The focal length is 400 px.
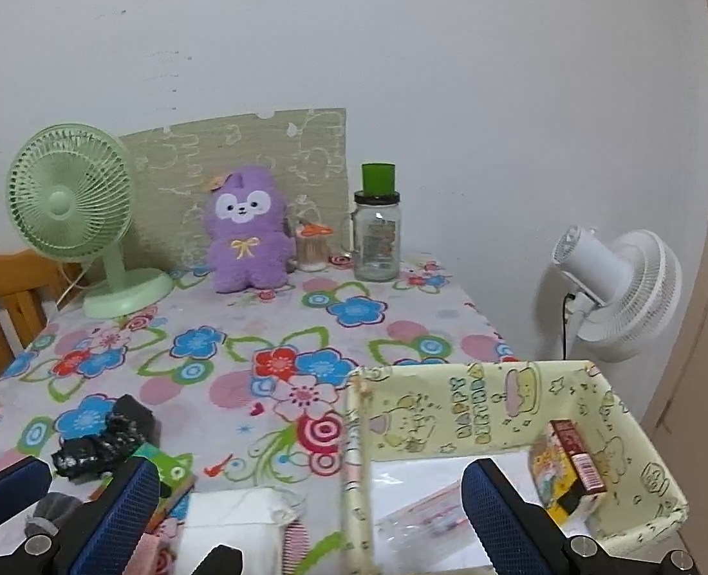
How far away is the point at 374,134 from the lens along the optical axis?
0.71 metres

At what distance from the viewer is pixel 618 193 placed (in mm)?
800

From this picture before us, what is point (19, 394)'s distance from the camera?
0.37m

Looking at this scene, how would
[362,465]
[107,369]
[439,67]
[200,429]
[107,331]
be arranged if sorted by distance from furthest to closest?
[439,67], [107,331], [107,369], [200,429], [362,465]

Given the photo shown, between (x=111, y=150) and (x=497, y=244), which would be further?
(x=497, y=244)

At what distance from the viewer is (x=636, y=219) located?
832 mm

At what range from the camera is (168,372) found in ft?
1.40

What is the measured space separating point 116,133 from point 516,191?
31.65 inches

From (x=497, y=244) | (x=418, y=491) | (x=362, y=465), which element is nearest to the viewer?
(x=362, y=465)

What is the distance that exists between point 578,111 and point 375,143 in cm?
47.3

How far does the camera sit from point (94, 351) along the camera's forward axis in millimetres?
474

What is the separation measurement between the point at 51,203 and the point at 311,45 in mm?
504

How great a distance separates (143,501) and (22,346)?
101.1 centimetres

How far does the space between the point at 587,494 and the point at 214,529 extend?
0.852 ft

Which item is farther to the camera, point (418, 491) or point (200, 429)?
point (200, 429)

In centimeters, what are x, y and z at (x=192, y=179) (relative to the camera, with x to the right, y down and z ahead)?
(-29.7, -21.5, 68.9)

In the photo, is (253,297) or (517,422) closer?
(517,422)

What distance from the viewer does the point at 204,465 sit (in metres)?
0.30

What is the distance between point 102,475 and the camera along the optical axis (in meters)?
0.27

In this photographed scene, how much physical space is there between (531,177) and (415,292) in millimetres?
405

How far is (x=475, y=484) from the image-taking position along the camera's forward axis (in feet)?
0.33

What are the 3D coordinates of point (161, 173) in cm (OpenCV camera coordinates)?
(-35.5, -23.0, 67.4)

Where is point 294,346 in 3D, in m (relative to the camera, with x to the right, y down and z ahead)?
(-0.073, 0.072, 0.480)
